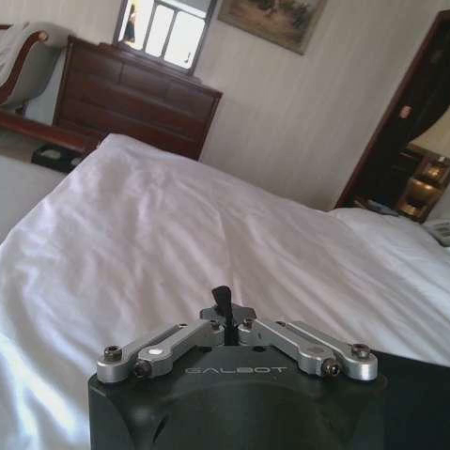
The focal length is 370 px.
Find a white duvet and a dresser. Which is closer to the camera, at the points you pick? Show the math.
White duvet: at (122, 253), depth ≈ 69.8 cm
Dresser: at (114, 92), depth ≈ 275.5 cm
Depths: 69.8 < 275.5
Answer: white duvet
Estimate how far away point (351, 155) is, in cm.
361.1
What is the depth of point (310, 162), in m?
3.600
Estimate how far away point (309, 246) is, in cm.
109.1
